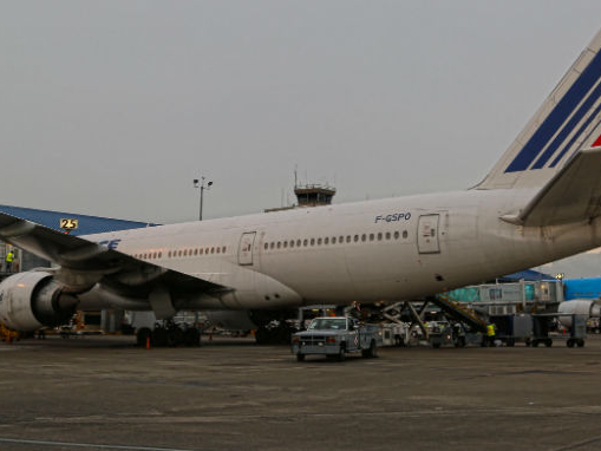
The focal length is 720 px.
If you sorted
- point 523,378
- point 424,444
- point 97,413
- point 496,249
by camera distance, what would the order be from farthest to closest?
point 496,249, point 523,378, point 97,413, point 424,444

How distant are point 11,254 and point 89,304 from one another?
8467mm

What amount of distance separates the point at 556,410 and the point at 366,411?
2.28 meters

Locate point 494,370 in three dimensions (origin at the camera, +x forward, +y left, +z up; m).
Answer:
(15.00, -3.99, -2.98)

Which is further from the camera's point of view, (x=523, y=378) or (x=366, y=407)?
(x=523, y=378)

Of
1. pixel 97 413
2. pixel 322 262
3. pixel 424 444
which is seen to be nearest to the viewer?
pixel 424 444

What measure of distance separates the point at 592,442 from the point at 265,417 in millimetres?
3547

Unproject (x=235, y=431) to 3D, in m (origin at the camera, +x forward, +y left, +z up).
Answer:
(7.39, 0.67, -2.11)

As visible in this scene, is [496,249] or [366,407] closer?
[366,407]

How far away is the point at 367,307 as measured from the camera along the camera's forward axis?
27354 millimetres

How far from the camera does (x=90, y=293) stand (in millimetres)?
28485

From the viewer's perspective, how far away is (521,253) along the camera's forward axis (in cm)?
1922

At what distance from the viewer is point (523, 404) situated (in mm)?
9436

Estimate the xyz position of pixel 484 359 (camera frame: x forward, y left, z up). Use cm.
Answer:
(1853, -469, -341)

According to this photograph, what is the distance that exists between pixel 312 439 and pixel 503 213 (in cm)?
1382

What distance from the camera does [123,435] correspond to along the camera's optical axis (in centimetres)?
713

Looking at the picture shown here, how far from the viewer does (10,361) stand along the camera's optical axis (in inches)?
694

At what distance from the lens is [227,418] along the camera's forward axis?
27.3ft

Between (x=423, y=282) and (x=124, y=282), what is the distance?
1040cm

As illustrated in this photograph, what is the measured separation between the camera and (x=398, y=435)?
23.5 ft

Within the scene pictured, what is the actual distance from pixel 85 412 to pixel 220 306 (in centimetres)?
1729

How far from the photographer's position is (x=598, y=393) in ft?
34.6

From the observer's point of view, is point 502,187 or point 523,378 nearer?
point 523,378
